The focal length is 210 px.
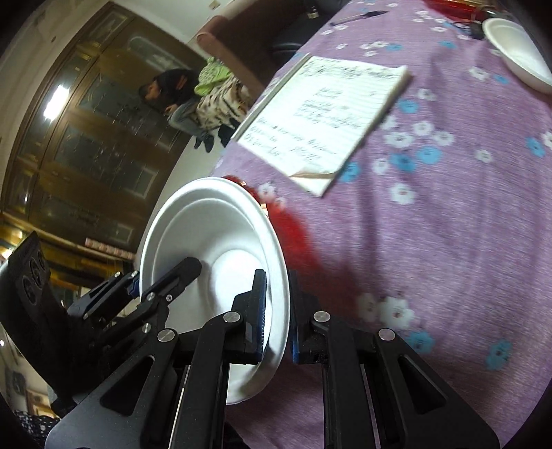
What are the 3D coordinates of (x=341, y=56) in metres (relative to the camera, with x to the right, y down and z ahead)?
(0.103, -0.254, 0.230)

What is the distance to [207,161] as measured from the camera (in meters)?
2.045

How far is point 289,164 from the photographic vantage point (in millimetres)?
216

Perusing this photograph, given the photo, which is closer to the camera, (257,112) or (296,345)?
(296,345)

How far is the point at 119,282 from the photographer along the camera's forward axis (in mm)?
140

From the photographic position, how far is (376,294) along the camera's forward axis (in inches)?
5.09

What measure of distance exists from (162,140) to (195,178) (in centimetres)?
102.0

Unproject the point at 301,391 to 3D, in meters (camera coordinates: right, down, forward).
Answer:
(0.023, 0.133, 0.130)

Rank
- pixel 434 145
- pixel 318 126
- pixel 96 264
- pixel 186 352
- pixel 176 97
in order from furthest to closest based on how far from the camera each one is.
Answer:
pixel 96 264 → pixel 176 97 → pixel 318 126 → pixel 434 145 → pixel 186 352

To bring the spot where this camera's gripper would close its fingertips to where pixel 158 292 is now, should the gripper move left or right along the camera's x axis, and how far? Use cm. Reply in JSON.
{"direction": "left", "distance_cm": 7.8}

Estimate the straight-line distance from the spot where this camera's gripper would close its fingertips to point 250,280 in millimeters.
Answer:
17

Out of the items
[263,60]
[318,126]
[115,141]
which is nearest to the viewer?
[318,126]

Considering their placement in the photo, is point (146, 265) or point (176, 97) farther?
point (176, 97)

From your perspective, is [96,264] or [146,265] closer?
[146,265]

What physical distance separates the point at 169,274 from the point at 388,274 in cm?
15.2

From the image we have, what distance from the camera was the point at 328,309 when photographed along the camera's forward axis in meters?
0.146

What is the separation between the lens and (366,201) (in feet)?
0.505

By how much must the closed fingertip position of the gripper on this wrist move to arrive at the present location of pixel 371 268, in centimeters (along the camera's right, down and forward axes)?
(6.9, -0.6, 0.8)

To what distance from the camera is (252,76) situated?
1039 millimetres

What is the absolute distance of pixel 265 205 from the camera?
22.0cm

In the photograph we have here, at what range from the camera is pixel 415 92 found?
0.146m

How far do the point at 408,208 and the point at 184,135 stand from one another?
309.5 cm

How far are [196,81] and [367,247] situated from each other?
2344 mm

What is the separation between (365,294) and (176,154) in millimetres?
3077

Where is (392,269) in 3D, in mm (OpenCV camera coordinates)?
(83, 30, 128)

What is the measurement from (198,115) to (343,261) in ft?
7.703

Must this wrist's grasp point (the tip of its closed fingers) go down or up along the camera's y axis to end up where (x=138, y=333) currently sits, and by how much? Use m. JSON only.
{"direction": "down", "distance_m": 0.026}
